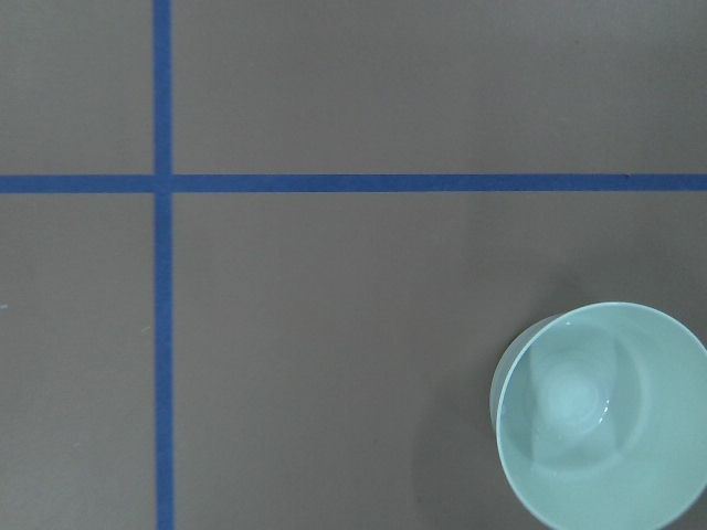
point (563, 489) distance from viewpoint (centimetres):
28.5
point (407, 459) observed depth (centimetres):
30.4
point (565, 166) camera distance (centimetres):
30.5
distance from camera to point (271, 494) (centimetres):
30.0
